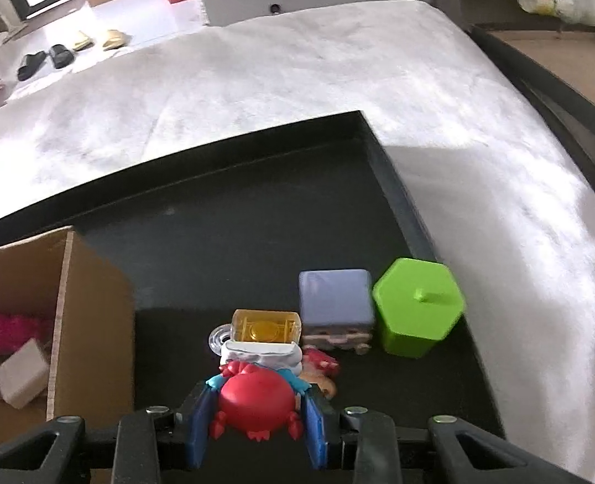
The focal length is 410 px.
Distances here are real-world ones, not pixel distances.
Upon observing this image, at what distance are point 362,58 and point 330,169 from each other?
0.22 meters

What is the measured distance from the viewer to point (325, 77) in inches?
19.17

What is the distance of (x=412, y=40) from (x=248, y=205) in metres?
0.37

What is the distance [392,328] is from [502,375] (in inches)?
3.81

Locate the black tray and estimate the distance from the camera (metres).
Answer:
(380, 160), 0.355 metres

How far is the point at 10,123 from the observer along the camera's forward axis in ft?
1.84

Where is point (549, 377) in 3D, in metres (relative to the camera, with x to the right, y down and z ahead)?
(0.185, 0.090, 0.245)

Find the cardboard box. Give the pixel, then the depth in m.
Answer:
(92,288), 0.230 m

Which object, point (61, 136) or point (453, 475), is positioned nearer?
point (453, 475)

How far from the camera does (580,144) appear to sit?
16.52 inches

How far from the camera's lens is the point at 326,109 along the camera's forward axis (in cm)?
45.0

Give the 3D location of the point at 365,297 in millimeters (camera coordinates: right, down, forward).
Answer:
(44, 35, 259)

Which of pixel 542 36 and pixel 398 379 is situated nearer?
pixel 398 379

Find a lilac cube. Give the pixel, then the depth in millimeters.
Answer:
[335, 296], 261 millimeters

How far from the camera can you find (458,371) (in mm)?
262

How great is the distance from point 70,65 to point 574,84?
6.680 ft

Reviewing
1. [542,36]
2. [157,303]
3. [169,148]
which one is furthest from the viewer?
[542,36]

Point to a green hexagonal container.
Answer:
[418, 304]

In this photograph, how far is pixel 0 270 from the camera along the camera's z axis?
244 mm

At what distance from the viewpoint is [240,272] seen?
32.7cm

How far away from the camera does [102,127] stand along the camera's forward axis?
49.9cm
